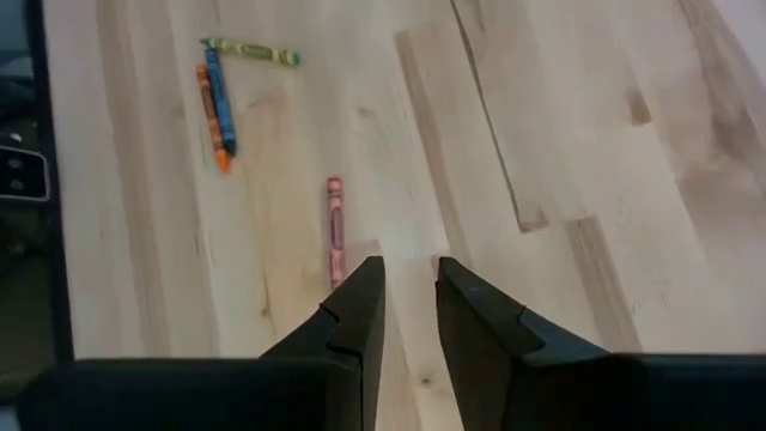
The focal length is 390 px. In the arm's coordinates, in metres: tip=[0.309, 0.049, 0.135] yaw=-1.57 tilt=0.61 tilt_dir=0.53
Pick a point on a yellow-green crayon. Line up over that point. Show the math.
Yellow-green crayon: pixel (224, 46)
Going straight down, the gripper lands at: (472, 276)
Offset right in the picture ≈ -0.181 m
Offset up in the picture ≈ 0.177 m
Picture right, in the arm's axes = (cos(yaw), sin(yaw)) = (cos(-1.57), sin(-1.57)) = (0.001, -1.000)
Picture up, in the arm's axes = (-sin(yaw), cos(yaw)) = (1.000, 0.001)
Move = offset right · picture right + offset up · picture up = -0.181 · (0.001, -1.000) + 0.177 · (1.000, 0.001) = (0.177, 0.181) m
New position = tip + move = (0.309, 0.049) + (0.177, 0.181) = (0.486, 0.230) m
Length of the move = √(0.177² + 0.181²) = 0.253 m
Already lined up (within 0.02 m)? 0.253 ≥ 0.02, so no
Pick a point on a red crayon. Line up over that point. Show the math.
Red crayon: pixel (333, 181)
Going straight down, the gripper lands at: (472, 276)
Offset right in the picture ≈ -0.089 m
Offset up in the picture ≈ 0.064 m
Picture right, in the arm's axes = (cos(yaw), sin(yaw)) = (cos(-1.57), sin(-1.57)) = (0.001, -1.000)
Picture up, in the arm's axes = (-sin(yaw), cos(yaw)) = (1.000, 0.001)
Move = offset right · picture right + offset up · picture up = -0.089 · (0.001, -1.000) + 0.064 · (1.000, 0.001) = (0.064, 0.089) m
New position = tip + move = (0.309, 0.049) + (0.064, 0.089) = (0.373, 0.138) m
Length of the move = √(0.064² + 0.089²) = 0.110 m
Already lined up (within 0.02 m)? 0.110 ≥ 0.02, so no
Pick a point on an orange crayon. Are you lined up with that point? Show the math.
Orange crayon: pixel (222, 156)
Going straight down, the gripper lands at: (472, 276)
Offset right in the picture ≈ -0.178 m
Offset up in the picture ≈ 0.088 m
Picture right, in the arm's axes = (cos(yaw), sin(yaw)) = (cos(-1.57), sin(-1.57)) = (0.001, -1.000)
Picture up, in the arm's axes = (-sin(yaw), cos(yaw)) = (1.000, 0.001)
Move = offset right · picture right + offset up · picture up = -0.178 · (0.001, -1.000) + 0.088 · (1.000, 0.001) = (0.088, 0.178) m
New position = tip + move = (0.309, 0.049) + (0.088, 0.178) = (0.397, 0.227) m
Length of the move = √(0.088² + 0.178²) = 0.199 m
Lined up (within 0.02 m)? 0.199 ≥ 0.02, so no
